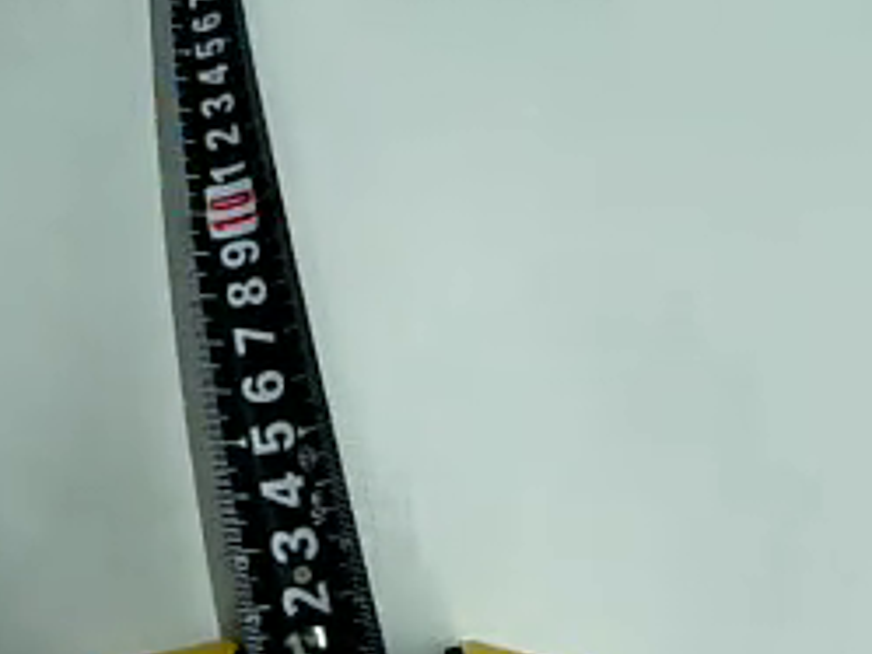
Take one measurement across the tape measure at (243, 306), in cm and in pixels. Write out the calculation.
True size ~ 2.5 cm
Opposite edges: (180, 321), (300, 294)
Apparent size = sqrt((300 - 180)**2 + (321 - 294)**2) = 123 px
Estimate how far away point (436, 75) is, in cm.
18.9
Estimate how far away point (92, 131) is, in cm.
17.4
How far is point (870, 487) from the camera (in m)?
0.15
